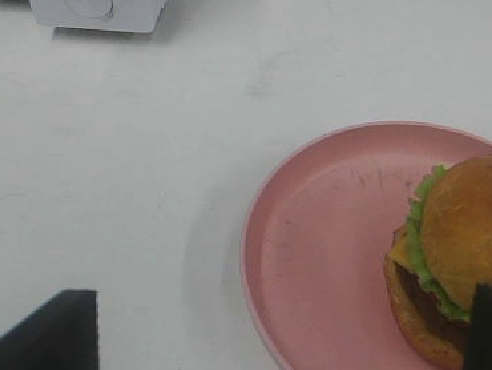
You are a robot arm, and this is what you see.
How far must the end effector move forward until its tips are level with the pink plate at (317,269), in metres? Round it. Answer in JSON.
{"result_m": 0.25}

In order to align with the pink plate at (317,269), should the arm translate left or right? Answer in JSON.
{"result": "right"}

